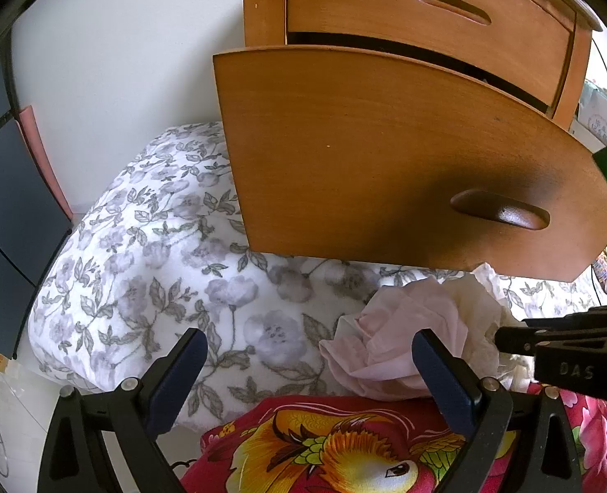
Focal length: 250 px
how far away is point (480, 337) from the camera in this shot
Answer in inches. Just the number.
5.4
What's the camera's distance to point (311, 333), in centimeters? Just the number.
28.9
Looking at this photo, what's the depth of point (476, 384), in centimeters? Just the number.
5.7
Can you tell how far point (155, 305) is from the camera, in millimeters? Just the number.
304
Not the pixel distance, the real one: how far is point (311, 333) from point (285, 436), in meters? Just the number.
0.176
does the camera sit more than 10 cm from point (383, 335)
Yes.
